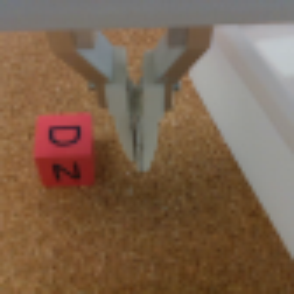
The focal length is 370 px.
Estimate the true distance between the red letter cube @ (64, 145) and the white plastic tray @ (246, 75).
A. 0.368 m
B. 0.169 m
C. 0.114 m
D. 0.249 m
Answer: C.
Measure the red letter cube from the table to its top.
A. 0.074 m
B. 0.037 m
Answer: B.
